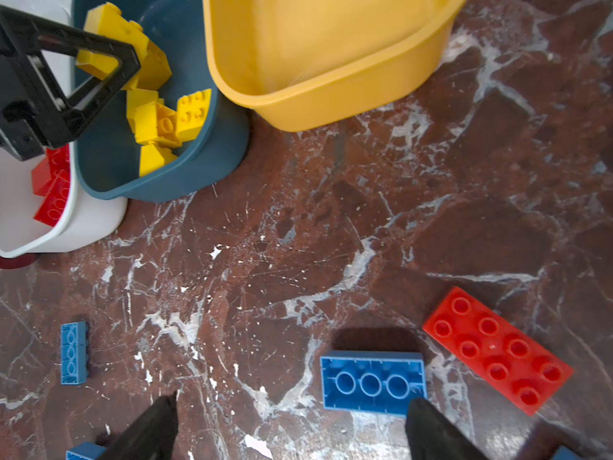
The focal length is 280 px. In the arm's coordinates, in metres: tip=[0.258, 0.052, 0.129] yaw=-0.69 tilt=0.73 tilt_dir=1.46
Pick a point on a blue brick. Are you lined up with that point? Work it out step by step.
Blue brick: pixel (374, 382)
Going straight down, the gripper lands at: (357, 343)
Offset right in the image ≈ 0.015 m
Offset up in the image ≈ -0.019 m
Image right, in the arm's axes = (cos(yaw), sin(yaw)) = (cos(-0.69), sin(-0.69)) = (0.771, -0.637)
Image up, in the arm's axes = (-sin(yaw), cos(yaw)) = (0.637, 0.771)
Move = offset right * image right + offset up * image up = 0.015 * (0.771, -0.637) + (-0.019) * (0.637, 0.771) = (-0.001, -0.024) m
Target = tip + move = (0.258, 0.052) + (-0.001, -0.024) = (0.257, 0.028) m
Distance to move = sqrt((-0.001)^2 + (-0.024)^2) = 0.024 m
Lined up (within 0.02 m)? 0.024 >= 0.02, so no
